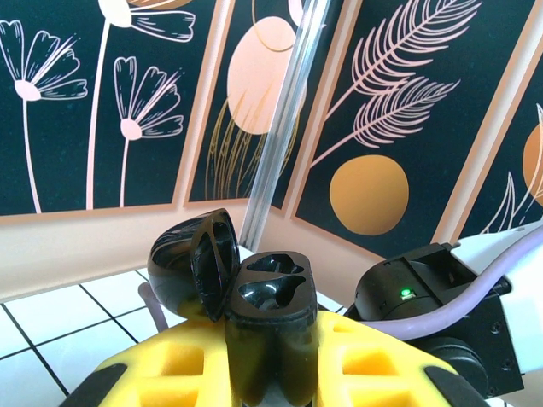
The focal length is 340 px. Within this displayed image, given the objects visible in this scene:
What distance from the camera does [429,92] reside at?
0.66 m

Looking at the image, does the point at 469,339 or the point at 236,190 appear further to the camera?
the point at 236,190

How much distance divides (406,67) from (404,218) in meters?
0.31

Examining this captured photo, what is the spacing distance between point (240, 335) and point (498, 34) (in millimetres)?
742

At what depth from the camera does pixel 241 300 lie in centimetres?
7.5

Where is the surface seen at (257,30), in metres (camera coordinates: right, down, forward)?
(-0.028, -0.349, 0.678)

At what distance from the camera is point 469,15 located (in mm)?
618

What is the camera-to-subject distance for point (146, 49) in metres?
0.51

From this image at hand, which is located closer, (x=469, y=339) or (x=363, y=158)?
(x=469, y=339)

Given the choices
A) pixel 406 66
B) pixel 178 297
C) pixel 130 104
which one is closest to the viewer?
pixel 178 297

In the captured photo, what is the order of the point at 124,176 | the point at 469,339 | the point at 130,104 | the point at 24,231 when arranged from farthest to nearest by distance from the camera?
the point at 124,176 > the point at 130,104 > the point at 24,231 > the point at 469,339

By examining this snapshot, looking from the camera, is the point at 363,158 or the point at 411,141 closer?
the point at 411,141

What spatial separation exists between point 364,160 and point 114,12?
21.01 inches

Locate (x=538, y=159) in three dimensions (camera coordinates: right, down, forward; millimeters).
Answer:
(455, -74, 571)

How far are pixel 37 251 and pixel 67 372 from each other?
202mm

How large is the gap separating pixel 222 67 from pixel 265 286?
0.63m

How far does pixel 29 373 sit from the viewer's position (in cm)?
36.2

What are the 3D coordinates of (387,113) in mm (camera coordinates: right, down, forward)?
(243, -190, 709)

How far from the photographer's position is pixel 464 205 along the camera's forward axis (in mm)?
638

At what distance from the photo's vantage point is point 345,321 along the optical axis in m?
0.08

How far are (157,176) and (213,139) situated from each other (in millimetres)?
143

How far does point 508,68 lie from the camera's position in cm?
58.9

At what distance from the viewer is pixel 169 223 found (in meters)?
0.68
